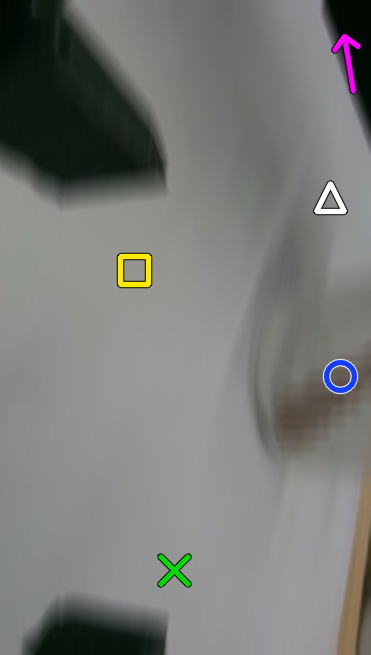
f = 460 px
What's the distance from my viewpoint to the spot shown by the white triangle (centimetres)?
45.9 centimeters
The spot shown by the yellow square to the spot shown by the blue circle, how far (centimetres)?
13.0 centimeters
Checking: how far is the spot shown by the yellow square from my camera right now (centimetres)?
22.8 centimeters
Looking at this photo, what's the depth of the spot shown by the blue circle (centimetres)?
25.7 centimeters
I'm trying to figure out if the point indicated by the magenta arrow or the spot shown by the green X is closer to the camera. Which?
the spot shown by the green X
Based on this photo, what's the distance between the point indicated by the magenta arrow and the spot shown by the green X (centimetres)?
78.7 centimeters
